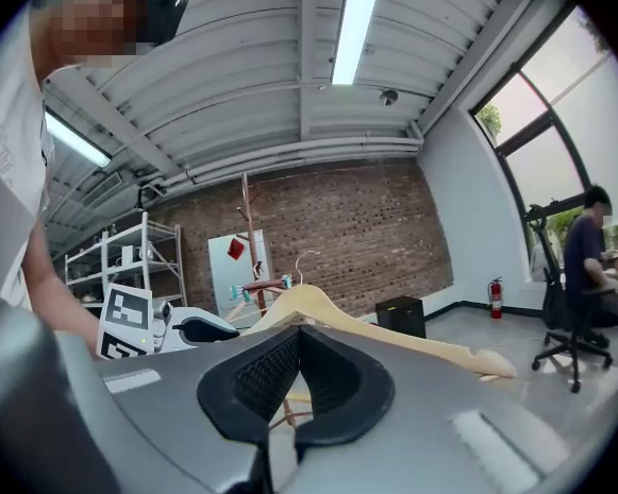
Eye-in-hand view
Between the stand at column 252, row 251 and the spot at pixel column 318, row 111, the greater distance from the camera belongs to the spot at pixel column 318, row 111.
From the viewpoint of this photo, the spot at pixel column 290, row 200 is 6.8 ft away.
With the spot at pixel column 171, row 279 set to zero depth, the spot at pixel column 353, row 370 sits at -5.7 ft.
